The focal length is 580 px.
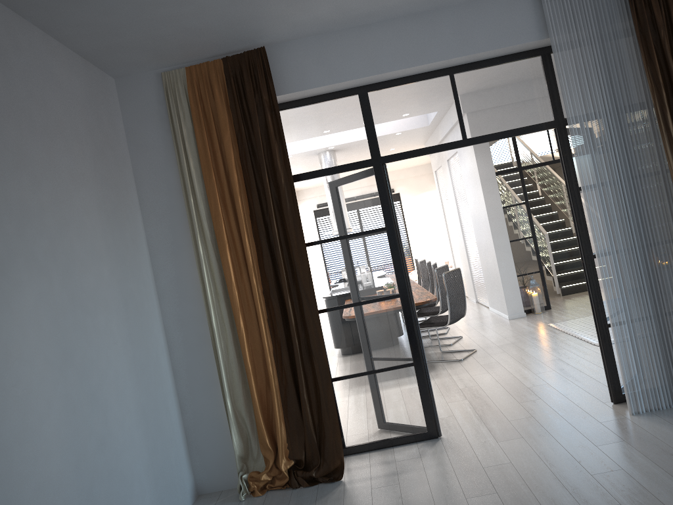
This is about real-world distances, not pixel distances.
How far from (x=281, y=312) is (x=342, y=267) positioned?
607mm

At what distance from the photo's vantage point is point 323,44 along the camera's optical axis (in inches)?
165

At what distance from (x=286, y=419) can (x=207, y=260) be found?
1.25 meters

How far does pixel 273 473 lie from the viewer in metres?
4.01

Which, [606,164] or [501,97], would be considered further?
[501,97]

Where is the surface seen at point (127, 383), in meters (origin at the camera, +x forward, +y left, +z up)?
(3.44, 1.23, -0.86)

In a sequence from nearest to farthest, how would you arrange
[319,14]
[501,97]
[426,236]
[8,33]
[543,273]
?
[8,33] < [319,14] < [501,97] < [543,273] < [426,236]

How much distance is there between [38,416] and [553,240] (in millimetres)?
9816

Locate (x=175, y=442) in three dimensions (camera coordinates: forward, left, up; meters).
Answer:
(3.99, 1.10, -1.40)

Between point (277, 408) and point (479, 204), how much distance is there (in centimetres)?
576

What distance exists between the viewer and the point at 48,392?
2622mm

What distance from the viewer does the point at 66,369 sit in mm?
2800

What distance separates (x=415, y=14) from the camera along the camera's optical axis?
13.7 feet

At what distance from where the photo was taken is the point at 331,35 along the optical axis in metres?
4.19

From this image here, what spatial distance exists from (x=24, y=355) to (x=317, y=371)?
1956 mm

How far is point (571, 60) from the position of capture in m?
4.10

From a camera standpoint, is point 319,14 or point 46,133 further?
point 319,14

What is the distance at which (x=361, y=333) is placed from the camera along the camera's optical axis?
173 inches

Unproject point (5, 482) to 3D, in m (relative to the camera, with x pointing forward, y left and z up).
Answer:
(2.22, 1.26, -0.93)

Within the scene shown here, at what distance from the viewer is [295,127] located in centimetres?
442

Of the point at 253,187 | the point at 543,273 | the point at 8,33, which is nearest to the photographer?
the point at 8,33

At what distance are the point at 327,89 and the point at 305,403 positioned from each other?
2255 mm

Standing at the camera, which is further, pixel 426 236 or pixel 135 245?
pixel 426 236
